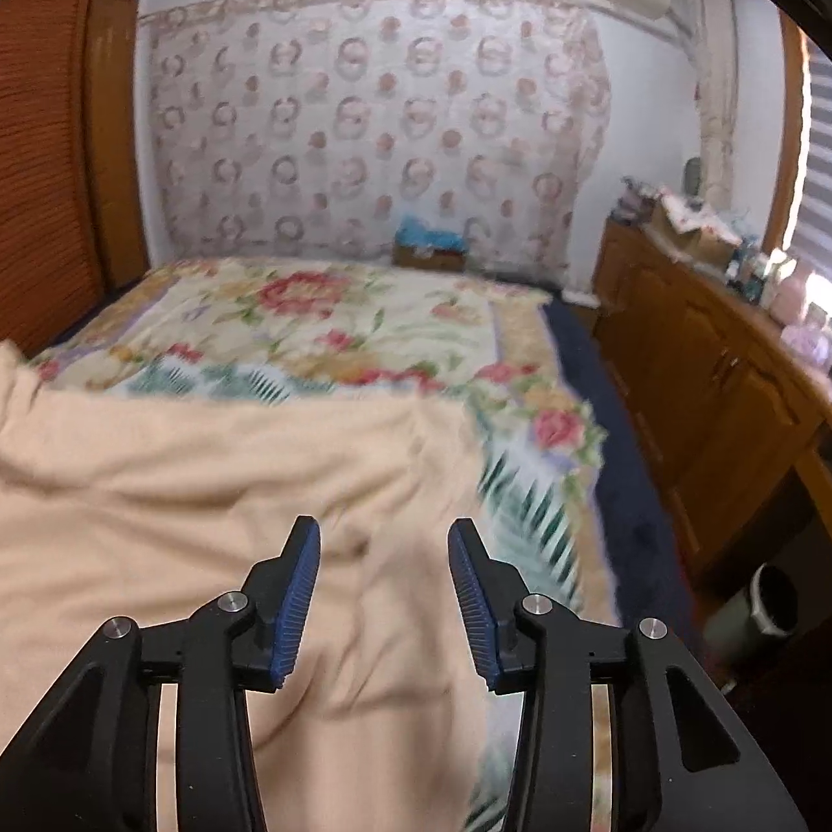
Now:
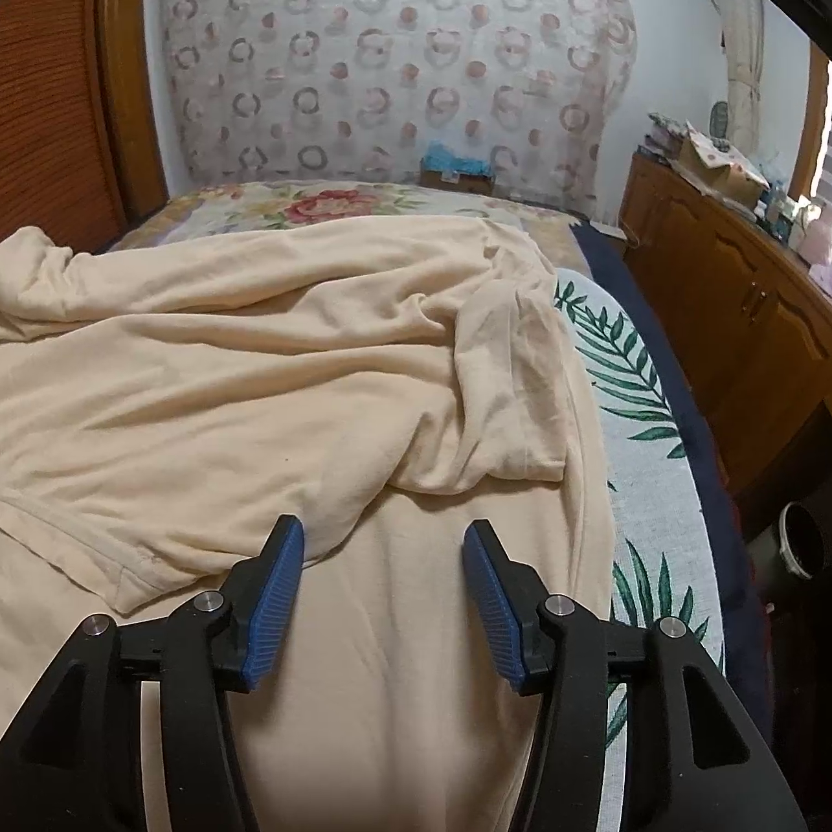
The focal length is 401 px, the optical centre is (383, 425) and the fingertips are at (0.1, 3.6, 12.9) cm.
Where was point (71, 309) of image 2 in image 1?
[41, 475]
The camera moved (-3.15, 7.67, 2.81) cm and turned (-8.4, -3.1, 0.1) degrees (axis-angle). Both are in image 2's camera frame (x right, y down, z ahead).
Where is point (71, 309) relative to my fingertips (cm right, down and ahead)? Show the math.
Same point in image 1: (41, 475)
Lens distortion: too large to triangulate
Depth ≈ 18.6 cm
Right of the camera ≈ -19.4 cm
Down from the camera ≈ -7.2 cm
From the fingertips = (right, down, depth) - fingertips = (-19.4, -7.2, 18.6) - (0.1, 3.6, 12.9) = (-19.5, -10.8, 5.7) cm
Between the fingers? no
